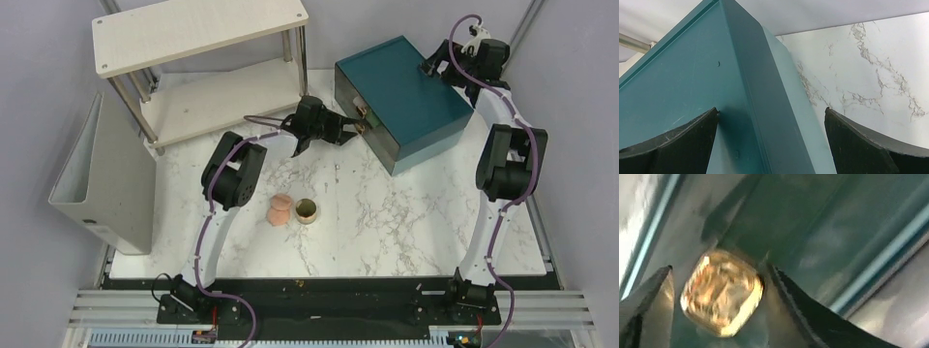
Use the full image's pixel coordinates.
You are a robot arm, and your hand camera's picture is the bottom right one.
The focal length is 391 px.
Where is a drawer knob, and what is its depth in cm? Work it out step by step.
Location: (721, 292)
Edges: (701, 325), (743, 260)
Size in pixels = √((743 − 701)² + (325 − 260)²) = 77 px
Actual size ≈ 3.1 cm
Distance from the camera = focal length × actual size ÷ size in pixels = 391 × 3.1 ÷ 77 = 15.7 cm
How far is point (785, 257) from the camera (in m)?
0.150
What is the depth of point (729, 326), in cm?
15.3
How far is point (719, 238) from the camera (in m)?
0.157
